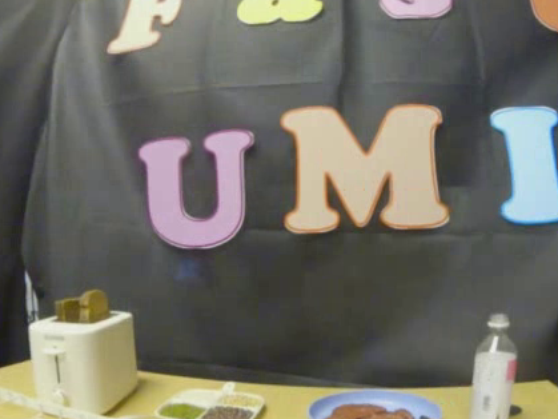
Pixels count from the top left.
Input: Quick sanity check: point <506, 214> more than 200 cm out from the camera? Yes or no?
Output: no
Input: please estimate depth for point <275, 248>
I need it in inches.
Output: 36.8 in
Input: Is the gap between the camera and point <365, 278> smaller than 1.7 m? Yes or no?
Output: yes
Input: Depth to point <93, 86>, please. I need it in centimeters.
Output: 111.7 cm
